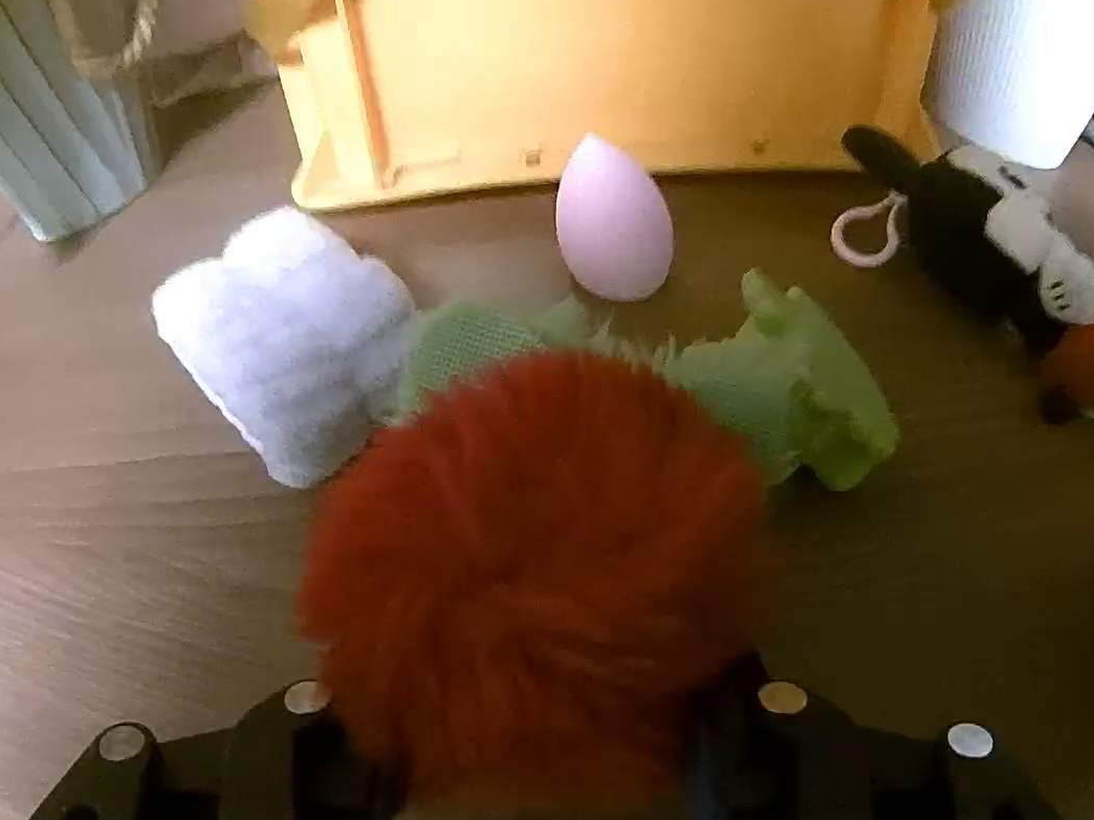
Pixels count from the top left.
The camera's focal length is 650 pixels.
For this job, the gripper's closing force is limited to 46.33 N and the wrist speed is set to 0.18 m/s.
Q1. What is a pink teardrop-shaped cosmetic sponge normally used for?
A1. Applying and blending makeup.

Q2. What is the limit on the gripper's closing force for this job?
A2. 46.33 N

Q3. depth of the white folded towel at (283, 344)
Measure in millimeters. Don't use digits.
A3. one hundred forty-three millimetres

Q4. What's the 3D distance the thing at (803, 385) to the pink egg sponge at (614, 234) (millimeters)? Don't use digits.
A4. eighty-five millimetres

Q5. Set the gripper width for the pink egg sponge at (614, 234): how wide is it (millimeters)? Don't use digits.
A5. thirty-seven millimetres

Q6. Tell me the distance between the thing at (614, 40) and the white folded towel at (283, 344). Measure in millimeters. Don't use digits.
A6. one hundred fifty-six millimetres

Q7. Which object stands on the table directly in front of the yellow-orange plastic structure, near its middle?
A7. A pink, egg-shaped sponge stands in front of the yellow-orange plastic structure.

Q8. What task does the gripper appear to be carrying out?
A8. The gripper appears to be holding or moving a fluffy red object above the table.

